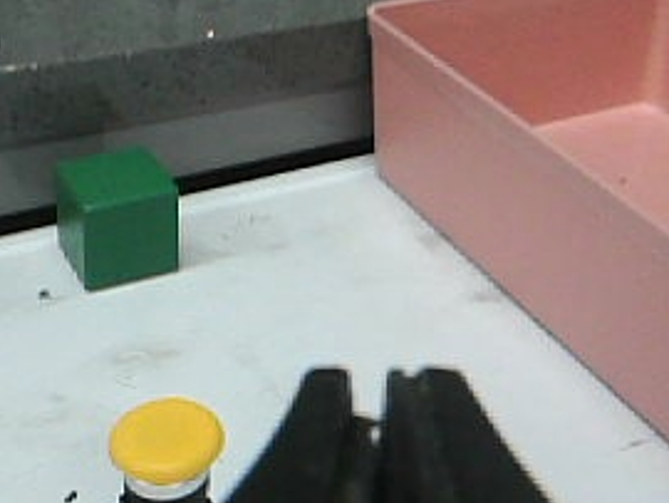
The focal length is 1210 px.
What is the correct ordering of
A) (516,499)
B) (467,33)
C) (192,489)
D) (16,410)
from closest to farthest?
(516,499)
(192,489)
(16,410)
(467,33)

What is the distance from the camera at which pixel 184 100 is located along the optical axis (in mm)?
651

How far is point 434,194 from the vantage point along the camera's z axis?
65.0 cm

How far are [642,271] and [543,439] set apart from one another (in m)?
0.085

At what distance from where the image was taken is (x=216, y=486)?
50.2cm

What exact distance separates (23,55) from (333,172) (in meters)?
0.193

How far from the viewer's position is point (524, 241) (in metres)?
0.582

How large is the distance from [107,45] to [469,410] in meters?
0.543

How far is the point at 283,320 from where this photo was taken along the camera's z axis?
593mm

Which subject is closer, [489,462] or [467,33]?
[489,462]

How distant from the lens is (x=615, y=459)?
520mm

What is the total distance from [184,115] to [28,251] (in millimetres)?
108

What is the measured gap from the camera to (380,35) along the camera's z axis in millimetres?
653

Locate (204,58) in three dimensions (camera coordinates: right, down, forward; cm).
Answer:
(-6.9, -10.2, 64.1)

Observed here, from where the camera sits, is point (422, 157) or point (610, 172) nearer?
point (422, 157)

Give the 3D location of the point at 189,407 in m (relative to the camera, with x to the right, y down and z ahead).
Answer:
(-0.050, 0.054, 0.428)

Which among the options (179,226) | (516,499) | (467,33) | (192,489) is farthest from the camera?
(467,33)

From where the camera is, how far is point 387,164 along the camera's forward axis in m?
0.689

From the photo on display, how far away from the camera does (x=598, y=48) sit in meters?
0.762

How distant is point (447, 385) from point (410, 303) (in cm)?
48.9

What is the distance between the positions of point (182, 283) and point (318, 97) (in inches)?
5.83

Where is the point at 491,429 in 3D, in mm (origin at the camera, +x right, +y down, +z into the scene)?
(14, 16, 108)

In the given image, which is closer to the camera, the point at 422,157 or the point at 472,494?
the point at 472,494
